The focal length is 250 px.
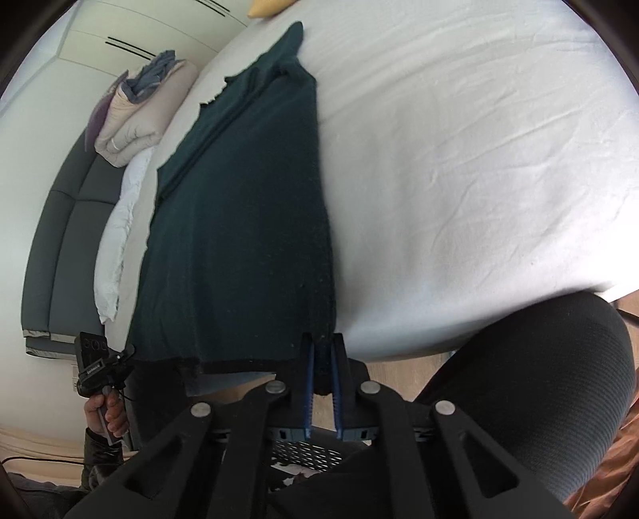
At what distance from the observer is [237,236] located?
19.8 centimetres

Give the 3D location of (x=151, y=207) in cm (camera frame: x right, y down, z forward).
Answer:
(-52.4, -21.2, 61.3)

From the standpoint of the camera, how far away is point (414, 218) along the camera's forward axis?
111mm

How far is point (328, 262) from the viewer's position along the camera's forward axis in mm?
136

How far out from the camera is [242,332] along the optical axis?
178 millimetres

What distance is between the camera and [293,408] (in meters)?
0.071

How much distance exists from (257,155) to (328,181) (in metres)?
0.101

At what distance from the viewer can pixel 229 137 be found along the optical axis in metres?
0.264

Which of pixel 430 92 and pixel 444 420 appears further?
pixel 430 92

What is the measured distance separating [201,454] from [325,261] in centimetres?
11.1

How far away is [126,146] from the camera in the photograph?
1.012 m

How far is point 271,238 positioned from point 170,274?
0.706 feet

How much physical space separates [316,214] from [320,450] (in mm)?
295

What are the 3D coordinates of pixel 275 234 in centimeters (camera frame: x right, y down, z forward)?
(-3.2, -2.9, 16.7)

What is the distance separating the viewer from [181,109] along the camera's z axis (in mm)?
876

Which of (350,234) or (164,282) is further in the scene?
(164,282)

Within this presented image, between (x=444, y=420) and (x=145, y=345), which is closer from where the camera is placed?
(x=444, y=420)

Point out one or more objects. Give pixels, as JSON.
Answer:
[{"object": "dark glossy sleeve", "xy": [100, 449]}]
